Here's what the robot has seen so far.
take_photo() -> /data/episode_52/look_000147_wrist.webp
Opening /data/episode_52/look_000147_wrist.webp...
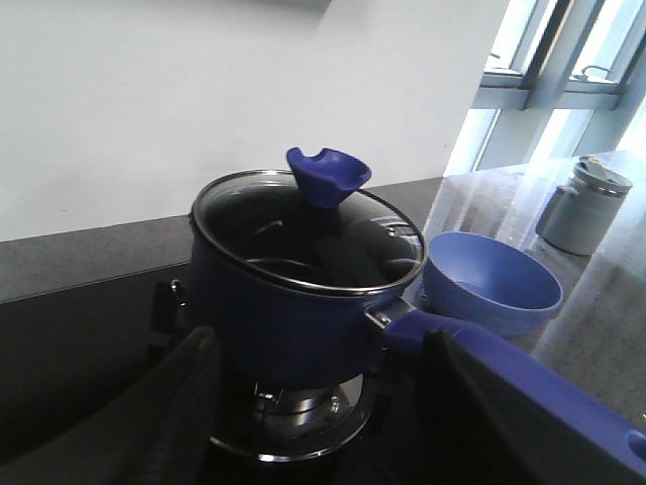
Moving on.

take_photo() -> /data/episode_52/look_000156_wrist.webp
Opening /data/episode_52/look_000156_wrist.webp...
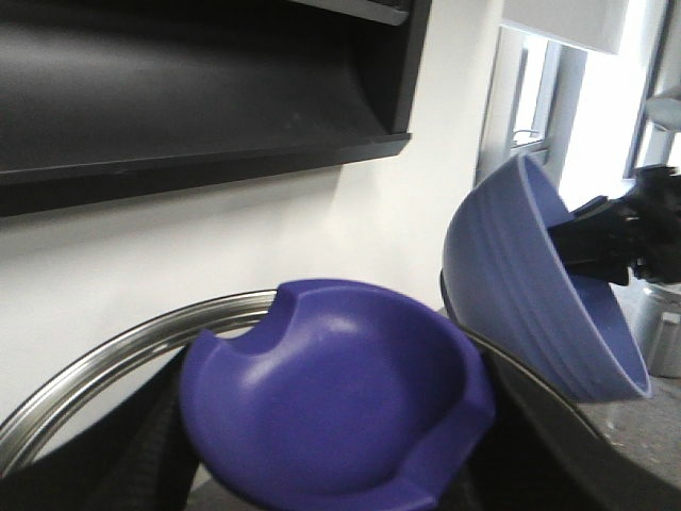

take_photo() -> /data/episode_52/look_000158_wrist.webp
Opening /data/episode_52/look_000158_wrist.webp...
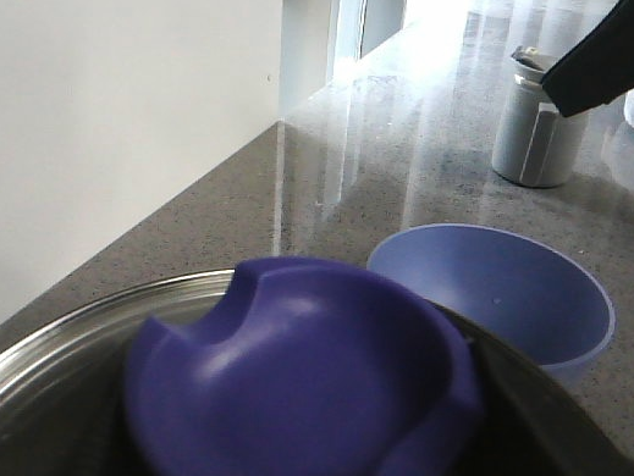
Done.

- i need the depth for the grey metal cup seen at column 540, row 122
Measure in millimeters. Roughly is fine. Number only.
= 619
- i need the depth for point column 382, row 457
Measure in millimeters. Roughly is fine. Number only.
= 98
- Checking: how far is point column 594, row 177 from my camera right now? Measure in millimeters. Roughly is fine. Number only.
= 693
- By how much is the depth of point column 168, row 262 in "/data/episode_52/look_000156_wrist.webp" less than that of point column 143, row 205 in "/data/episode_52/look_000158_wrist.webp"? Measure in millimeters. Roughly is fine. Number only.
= 134
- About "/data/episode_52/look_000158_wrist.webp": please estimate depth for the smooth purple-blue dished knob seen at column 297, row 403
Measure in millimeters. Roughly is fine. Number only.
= 104
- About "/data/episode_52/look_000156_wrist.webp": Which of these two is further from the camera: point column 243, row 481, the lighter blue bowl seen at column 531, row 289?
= lighter blue bowl seen at column 531, row 289
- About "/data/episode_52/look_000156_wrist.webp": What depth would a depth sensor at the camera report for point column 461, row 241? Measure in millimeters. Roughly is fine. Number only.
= 283
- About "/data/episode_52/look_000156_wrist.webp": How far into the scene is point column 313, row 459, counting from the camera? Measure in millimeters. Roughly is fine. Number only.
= 87
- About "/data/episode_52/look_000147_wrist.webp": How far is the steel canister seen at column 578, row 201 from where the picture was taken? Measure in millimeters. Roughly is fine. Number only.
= 741
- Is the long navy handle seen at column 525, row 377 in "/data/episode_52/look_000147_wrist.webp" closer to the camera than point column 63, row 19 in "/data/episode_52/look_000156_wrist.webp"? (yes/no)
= Yes.
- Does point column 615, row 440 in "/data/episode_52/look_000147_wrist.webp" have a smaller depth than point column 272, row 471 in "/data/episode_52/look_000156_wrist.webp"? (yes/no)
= No.
